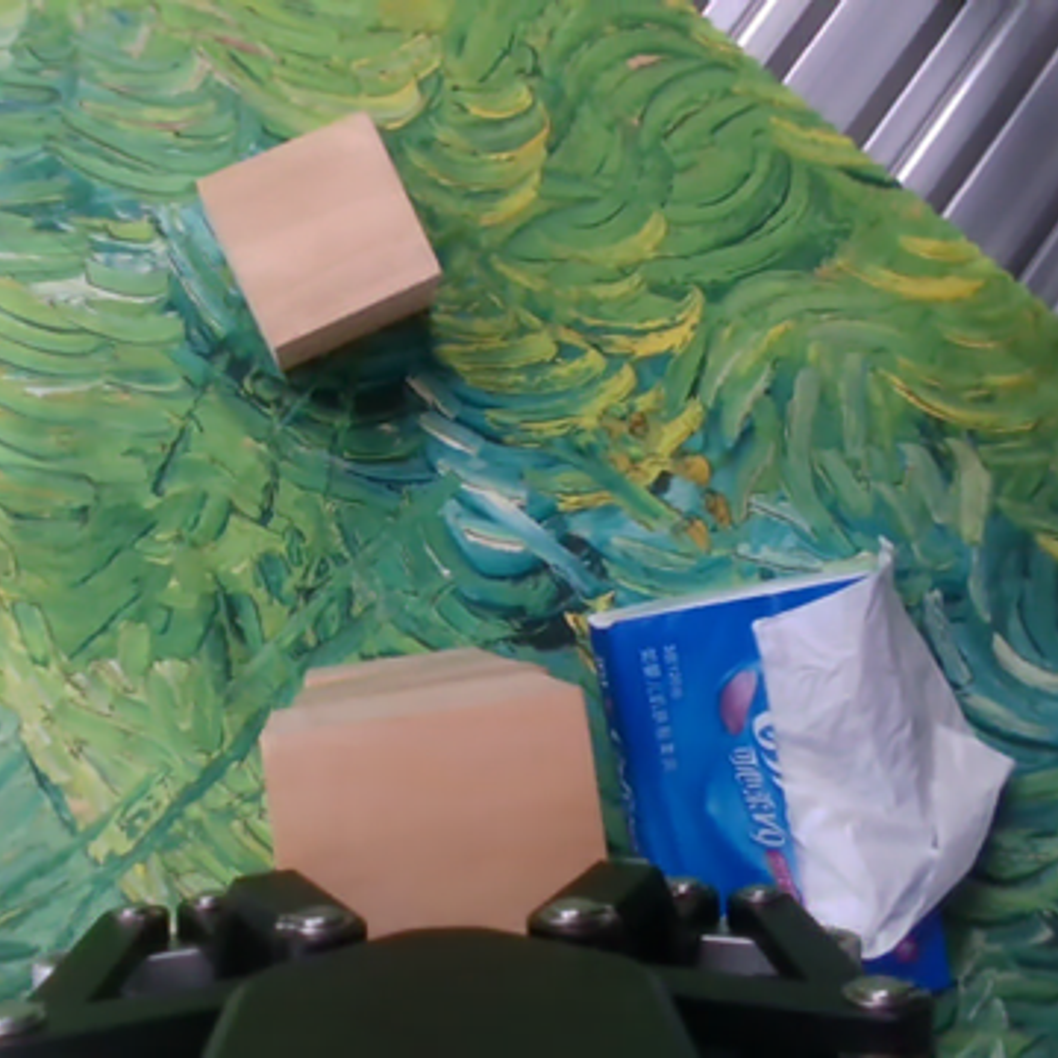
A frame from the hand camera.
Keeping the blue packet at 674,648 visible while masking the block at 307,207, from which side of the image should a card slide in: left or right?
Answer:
Left.
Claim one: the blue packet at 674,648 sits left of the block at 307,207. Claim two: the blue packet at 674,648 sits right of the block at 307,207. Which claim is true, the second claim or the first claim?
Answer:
The second claim.
